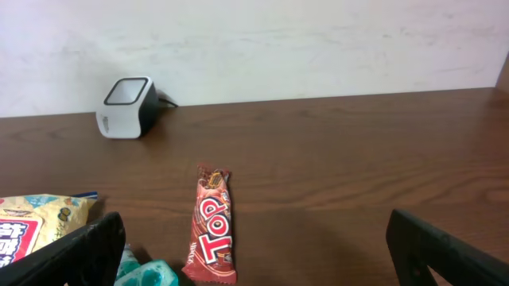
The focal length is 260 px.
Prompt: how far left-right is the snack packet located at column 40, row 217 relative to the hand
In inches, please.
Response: left by 8.5 inches

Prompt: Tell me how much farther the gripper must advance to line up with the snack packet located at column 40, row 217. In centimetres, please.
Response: 13.0 centimetres

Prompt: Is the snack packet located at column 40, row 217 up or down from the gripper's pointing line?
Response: down

